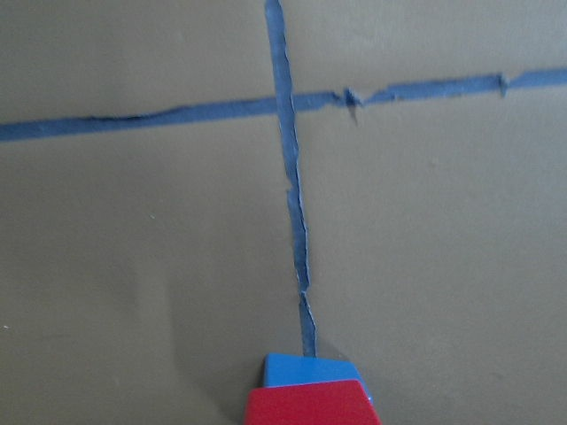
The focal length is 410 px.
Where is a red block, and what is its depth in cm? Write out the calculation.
Position in the image: (328, 403)
Opposite edges: (248, 402), (369, 402)
Size in the image = 369 - 248 = 121 px
Real size: about 4.4 cm
Depth = focal length * real size / size in the image = 410 * 4.4 / 121 = 14.9 cm
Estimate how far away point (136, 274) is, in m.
0.227
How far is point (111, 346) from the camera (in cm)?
22.7
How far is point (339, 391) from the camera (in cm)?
15.6
